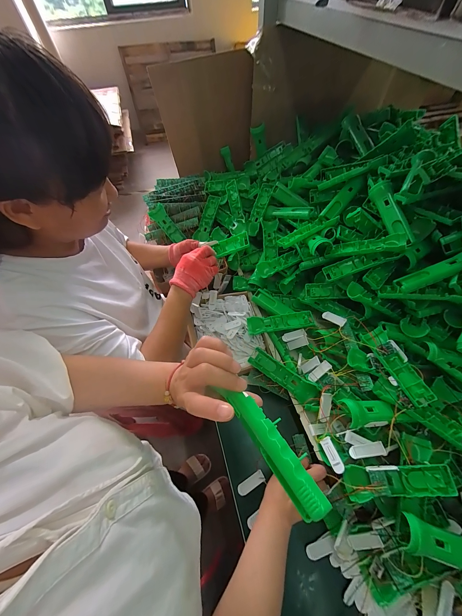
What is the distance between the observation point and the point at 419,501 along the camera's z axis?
377 mm

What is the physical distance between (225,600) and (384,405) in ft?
1.20

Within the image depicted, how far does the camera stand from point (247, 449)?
1.616ft

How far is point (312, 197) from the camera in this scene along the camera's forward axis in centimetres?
62.5

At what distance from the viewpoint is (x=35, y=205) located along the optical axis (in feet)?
0.88

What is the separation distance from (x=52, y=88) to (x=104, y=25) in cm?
138.4

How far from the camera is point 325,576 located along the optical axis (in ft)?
1.27

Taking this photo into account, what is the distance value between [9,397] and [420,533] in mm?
552

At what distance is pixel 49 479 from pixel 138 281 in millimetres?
394

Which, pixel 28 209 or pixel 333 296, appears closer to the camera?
pixel 28 209

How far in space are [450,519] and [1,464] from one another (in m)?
0.62

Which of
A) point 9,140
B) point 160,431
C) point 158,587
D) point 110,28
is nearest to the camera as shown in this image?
point 158,587

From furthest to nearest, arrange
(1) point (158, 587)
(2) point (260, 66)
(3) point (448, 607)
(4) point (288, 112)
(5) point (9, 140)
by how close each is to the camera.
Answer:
(4) point (288, 112) → (2) point (260, 66) → (3) point (448, 607) → (5) point (9, 140) → (1) point (158, 587)

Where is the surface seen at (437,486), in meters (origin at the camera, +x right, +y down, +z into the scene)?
(0.317, 0.273, 0.356)

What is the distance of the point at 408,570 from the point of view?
0.35 metres

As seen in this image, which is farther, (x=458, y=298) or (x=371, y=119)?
(x=371, y=119)

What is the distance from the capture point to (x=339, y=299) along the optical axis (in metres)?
0.57

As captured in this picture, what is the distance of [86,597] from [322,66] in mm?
1013

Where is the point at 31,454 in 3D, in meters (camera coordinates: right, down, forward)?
(-0.161, 0.118, 0.187)

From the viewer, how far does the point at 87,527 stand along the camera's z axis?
16.8cm

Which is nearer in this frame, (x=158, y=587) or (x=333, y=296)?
(x=158, y=587)

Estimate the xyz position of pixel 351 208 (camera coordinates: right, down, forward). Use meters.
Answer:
(0.290, -0.240, 0.560)

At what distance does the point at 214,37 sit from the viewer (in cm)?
140.9
